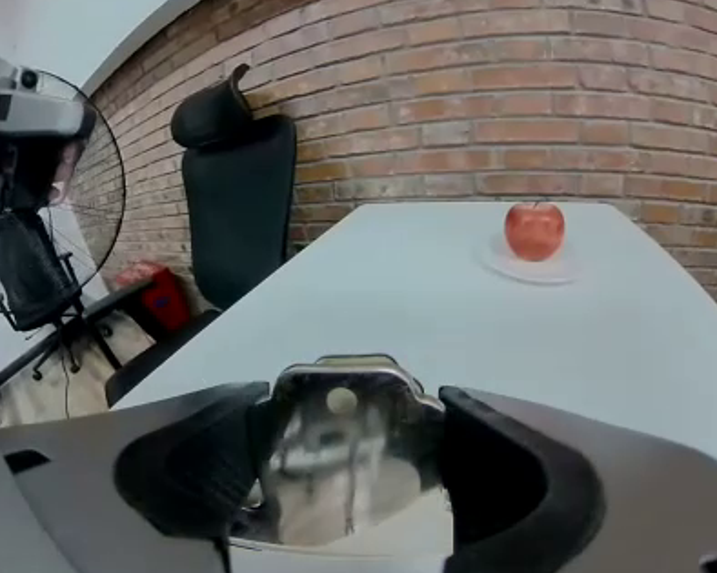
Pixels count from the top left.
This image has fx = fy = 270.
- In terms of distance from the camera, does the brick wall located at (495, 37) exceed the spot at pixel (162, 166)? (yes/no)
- no
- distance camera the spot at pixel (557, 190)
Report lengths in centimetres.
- ~52.7 centimetres
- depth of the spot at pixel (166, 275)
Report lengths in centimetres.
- ~118.7 centimetres
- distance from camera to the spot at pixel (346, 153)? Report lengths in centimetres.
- ~66.1 centimetres
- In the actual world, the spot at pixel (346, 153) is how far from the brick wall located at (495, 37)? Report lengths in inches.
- ~17.4 inches
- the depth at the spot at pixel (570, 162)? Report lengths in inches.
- ~19.2 inches
